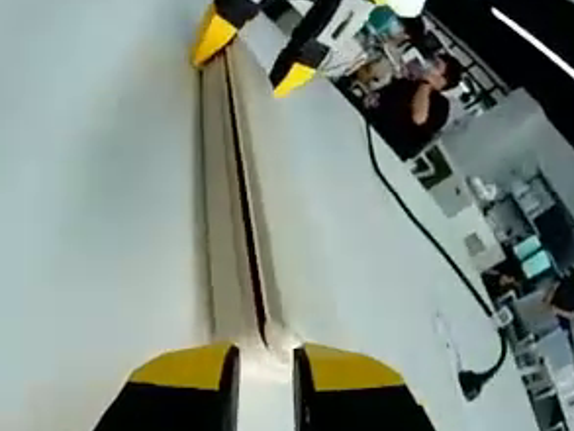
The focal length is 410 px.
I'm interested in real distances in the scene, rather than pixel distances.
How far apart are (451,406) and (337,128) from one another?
376mm

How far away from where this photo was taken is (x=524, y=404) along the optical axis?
696mm

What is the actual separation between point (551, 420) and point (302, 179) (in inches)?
150.77

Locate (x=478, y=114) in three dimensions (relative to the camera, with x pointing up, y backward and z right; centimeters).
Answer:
(125.9, -493.8, 255.1)

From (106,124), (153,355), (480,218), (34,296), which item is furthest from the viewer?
(480,218)

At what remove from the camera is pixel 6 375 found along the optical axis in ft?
0.287

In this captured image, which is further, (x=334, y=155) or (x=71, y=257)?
(x=334, y=155)

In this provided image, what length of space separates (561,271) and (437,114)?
2384 mm

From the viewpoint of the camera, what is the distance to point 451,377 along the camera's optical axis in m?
0.394

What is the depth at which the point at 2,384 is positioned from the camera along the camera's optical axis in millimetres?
85

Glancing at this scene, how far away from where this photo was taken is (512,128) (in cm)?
473.1

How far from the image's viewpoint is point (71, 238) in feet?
0.429

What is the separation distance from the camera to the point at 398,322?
13.74 inches

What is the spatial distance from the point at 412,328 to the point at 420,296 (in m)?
0.086

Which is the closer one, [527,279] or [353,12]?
[353,12]

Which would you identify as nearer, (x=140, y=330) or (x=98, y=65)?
(x=140, y=330)

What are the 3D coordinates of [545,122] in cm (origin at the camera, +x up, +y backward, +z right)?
(109.7, -456.9, 340.9)

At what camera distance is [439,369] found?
37.3 cm

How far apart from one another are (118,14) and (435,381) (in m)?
0.396

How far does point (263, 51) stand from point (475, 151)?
5.113m

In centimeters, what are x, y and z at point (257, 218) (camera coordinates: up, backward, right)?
(-0.1, -17.6, -1.2)

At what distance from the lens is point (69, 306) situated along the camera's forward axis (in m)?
0.117

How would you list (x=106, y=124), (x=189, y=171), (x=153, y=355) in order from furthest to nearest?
(x=189, y=171) → (x=106, y=124) → (x=153, y=355)
